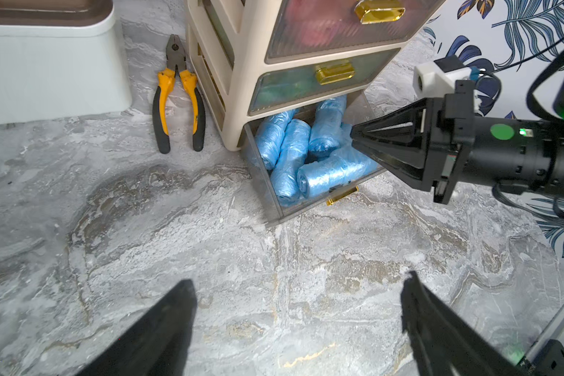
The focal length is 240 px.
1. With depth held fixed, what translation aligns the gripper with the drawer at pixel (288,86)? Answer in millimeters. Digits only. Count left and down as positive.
[+13, -38]
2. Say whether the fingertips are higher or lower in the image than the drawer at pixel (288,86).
lower
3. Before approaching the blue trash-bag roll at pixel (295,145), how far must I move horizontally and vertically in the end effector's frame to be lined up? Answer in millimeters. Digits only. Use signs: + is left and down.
[+8, +40]
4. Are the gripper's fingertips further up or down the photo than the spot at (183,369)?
up
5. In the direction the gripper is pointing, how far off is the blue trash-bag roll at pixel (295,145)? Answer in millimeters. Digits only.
222
